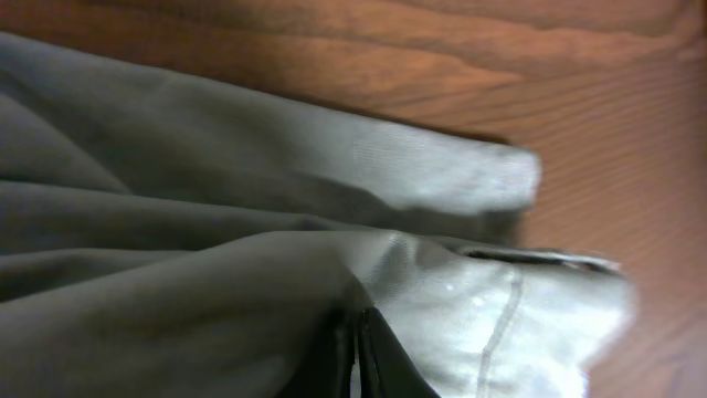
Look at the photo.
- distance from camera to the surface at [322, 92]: 4.3 in
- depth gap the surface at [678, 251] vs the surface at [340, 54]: 4.1 in
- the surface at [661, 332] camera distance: 8.1 in
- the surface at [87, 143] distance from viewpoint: 3.3 in
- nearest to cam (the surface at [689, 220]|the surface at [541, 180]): the surface at [541, 180]
